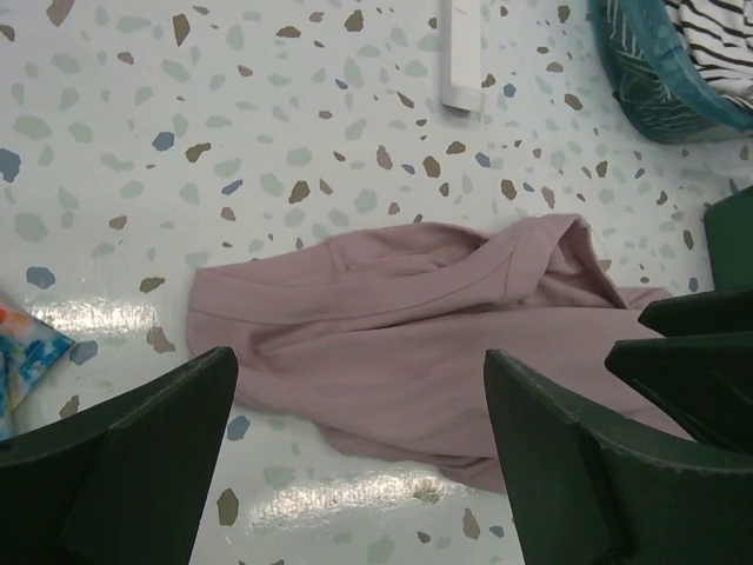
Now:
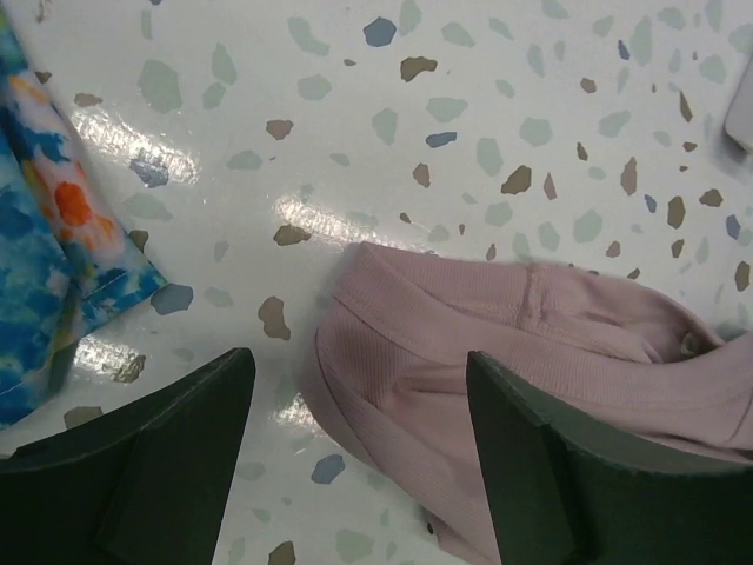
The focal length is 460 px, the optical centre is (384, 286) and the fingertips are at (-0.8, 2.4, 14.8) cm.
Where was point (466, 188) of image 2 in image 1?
[263, 210]
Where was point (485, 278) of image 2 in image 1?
[298, 260]
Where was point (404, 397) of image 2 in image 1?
[268, 355]
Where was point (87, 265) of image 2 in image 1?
[14, 346]
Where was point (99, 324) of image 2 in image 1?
[35, 380]
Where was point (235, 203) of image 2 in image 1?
[105, 277]
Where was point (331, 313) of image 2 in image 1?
[193, 321]
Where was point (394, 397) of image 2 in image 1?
[261, 358]
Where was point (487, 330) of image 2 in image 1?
[313, 292]
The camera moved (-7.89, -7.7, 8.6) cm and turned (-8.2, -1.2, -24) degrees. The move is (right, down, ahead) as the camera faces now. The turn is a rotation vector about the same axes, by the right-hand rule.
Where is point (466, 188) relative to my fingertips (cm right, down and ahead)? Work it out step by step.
In image 1: (263, 210)
Lens distortion: small
With the camera's turn undone = (263, 210) rotated by (8.2, 1.2, 24) degrees = (325, 100)
Parallax in x = 325 − 466 = -141 px
Pixels from centre = 325 − 384 = -59 px
Depth = (focal length × move right − pixels from centre × move ahead) / parallax = (460 × (-7.89) − (-59) × 8.6) / (-141) = (-3629.4 − (-507.4)) / (-141) = -3122 / (-141) = 22.1 cm
Right of the camera = (x − centre x) × depth / focal length = (466 − 384) × 22.1 / 460 = 3.9 cm
Down from the camera = (y − centre y) × depth / focal length = (188 − 286) × 22.1 / 460 = -4.7 cm
Offset = (right, down, depth) − fingertips = (3.9, -4.7, 22.1) − (-0.8, 2.4, 14.8) = (4.7, -7.1, 7.3) cm
Would closing now pinch that exact spot? no
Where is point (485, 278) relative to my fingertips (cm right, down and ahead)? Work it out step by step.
In image 1: (298, 260)
Lens distortion: small
With the camera's turn undone = (298, 260) rotated by (8.2, 1.2, 24) degrees = (338, 163)
Parallax in x = 338 − 485 = -147 px
Pixels from centre = 338 − 384 = -46 px
Depth = (focal length × move right − pixels from centre × move ahead) / parallax = (460 × (-7.89) − (-46) × 8.6) / (-147) = (-3629.4 − (-395.6)) / (-147) = -3233.8 / (-147) = 22.0 cm
Right of the camera = (x − centre x) × depth / focal length = (485 − 384) × 22.0 / 460 = 4.8 cm
Down from the camera = (y − centre y) × depth / focal length = (278 − 286) × 22.0 / 460 = -0.4 cm
Offset = (right, down, depth) − fingertips = (4.8, -0.4, 22.0) − (-0.8, 2.4, 14.8) = (5.6, -2.8, 7.2) cm
Would closing now pinch that exact spot? no
